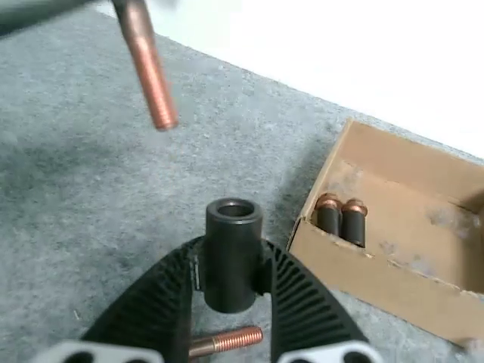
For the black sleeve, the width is 22 millimeters.
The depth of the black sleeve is 103 millimeters.
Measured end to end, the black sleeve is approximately 38 millimeters.
